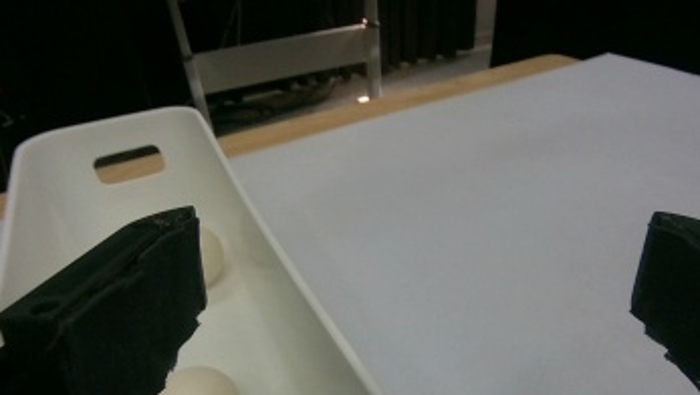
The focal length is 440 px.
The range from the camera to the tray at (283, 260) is 6.2 in.
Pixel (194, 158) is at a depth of 11.9 in.
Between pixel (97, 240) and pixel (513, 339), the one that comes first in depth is pixel (513, 339).
